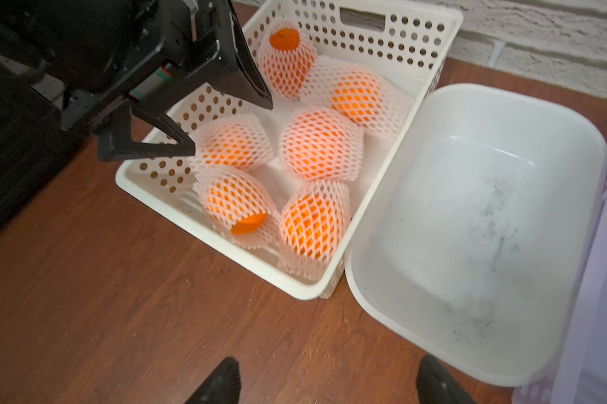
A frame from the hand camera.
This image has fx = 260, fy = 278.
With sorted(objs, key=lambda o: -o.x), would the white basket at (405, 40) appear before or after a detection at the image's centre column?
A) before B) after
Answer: A)
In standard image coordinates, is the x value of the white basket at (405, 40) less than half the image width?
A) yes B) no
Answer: B)
